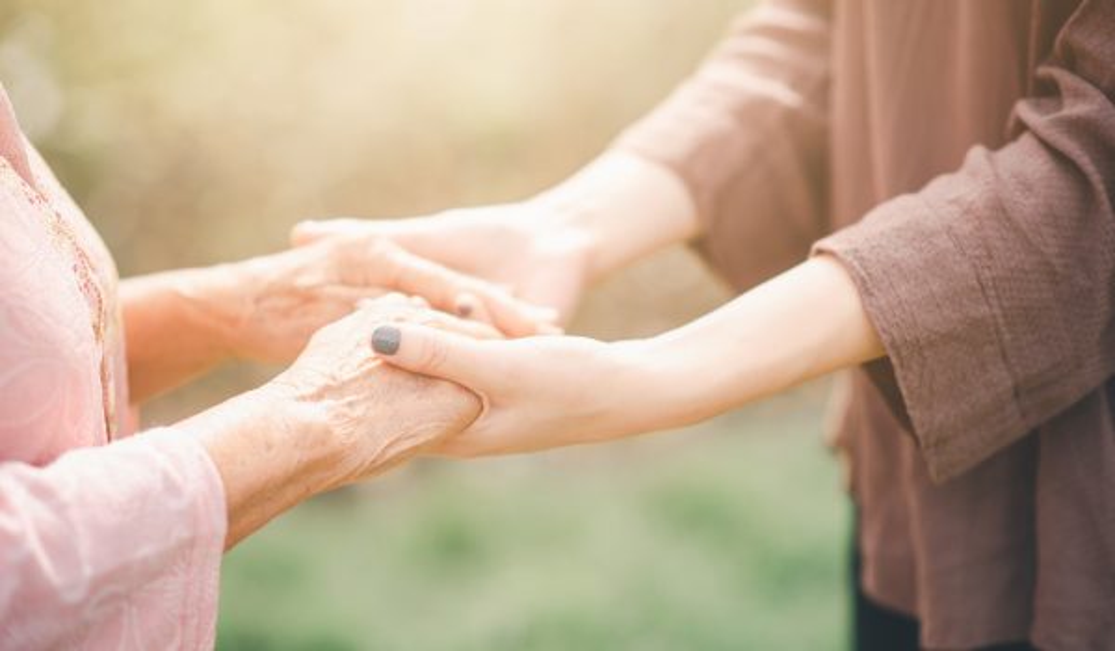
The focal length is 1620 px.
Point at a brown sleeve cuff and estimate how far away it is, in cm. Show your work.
Pixel: (931, 333)
Endpoints: (883, 207), (980, 460)
Size in the image = √((980 − 883)² + (460 − 207)²) = 271 px
Actual size ≈ 16.0 cm
Depth = focal length × actual size ÷ size in the image = 1620 × 16.0 ÷ 271 = 95.6 cm
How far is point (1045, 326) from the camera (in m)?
0.952
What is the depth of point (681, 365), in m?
0.996
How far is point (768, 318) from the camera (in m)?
0.990
